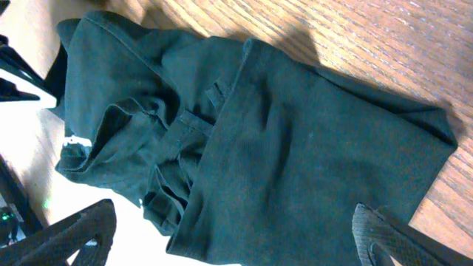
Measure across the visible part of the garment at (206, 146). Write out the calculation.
Real span ~ 34.2 cm
Opposite edges: (65, 120), (428, 187)
Span in the image = sqrt((428 - 65)**2 + (187 - 120)**2) = 369 px
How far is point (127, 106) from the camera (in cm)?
22.2
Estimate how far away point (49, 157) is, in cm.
39.8
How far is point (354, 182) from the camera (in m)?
0.191
